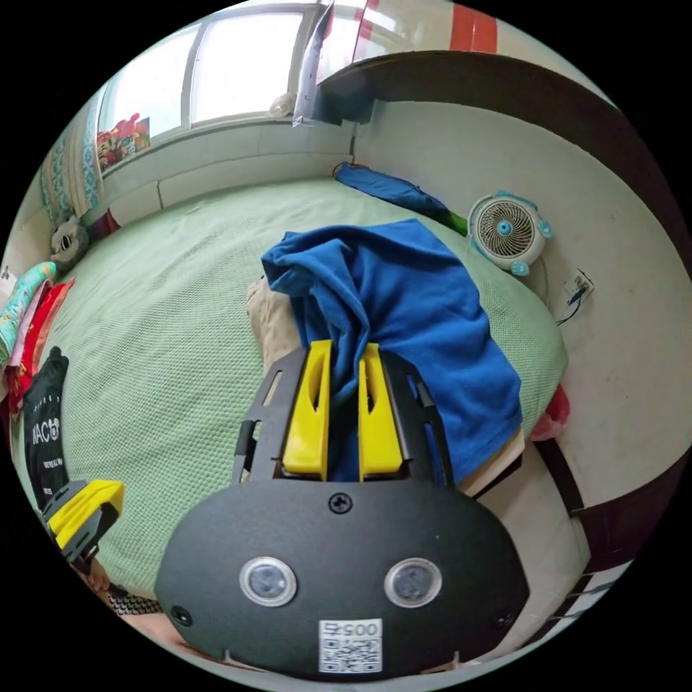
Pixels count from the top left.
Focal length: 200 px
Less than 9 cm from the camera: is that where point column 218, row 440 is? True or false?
False

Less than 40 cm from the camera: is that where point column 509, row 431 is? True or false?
True

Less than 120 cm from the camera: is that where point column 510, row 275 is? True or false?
True

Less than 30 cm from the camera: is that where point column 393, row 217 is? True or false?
False

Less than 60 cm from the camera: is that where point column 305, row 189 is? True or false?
False

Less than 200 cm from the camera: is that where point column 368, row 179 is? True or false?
True

